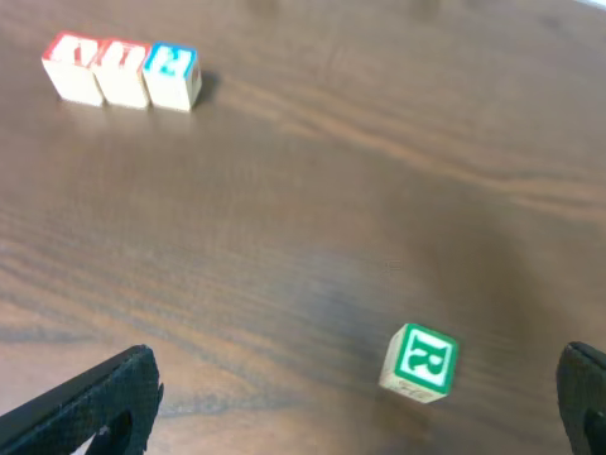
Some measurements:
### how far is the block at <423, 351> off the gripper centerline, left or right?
3.7cm to the right

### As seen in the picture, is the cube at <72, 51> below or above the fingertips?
above

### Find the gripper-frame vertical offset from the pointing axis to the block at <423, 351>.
7.6cm down

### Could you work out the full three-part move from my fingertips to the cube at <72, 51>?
18.6cm to the left, 6.5cm up, 22.0cm forward

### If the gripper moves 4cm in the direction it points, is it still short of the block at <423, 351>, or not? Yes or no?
yes

